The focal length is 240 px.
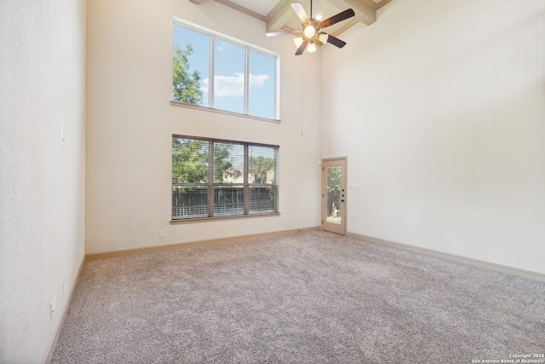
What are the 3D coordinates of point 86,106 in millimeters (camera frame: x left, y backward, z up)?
(3084, -3912, 1256)

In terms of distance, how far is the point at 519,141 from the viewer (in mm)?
3523

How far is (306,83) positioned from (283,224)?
154 inches

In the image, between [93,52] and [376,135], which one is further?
[376,135]

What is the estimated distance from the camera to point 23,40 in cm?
133

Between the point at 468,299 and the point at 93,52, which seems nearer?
the point at 468,299

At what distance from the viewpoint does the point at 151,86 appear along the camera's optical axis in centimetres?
447

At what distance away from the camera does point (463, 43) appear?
161 inches

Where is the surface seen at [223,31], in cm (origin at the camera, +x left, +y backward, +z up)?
(110, -529, 337)

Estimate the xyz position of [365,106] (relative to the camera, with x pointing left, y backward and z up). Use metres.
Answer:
(-2.23, -5.65, 1.79)

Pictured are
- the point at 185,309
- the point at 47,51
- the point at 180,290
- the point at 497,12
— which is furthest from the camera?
the point at 497,12

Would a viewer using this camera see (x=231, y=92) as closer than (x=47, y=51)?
No

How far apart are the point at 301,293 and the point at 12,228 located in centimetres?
261

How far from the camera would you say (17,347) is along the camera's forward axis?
1.23 m

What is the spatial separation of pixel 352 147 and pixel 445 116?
6.69 ft

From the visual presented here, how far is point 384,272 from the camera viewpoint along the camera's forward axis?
360 cm

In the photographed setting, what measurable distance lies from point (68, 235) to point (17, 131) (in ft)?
5.69

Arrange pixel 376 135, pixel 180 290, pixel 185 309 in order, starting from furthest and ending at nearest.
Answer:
1. pixel 376 135
2. pixel 180 290
3. pixel 185 309

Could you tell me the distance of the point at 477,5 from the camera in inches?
155

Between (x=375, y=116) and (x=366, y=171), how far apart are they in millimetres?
1288

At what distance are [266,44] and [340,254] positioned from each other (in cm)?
517

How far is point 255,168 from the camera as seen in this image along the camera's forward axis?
5.83 metres

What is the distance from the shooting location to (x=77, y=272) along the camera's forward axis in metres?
3.06
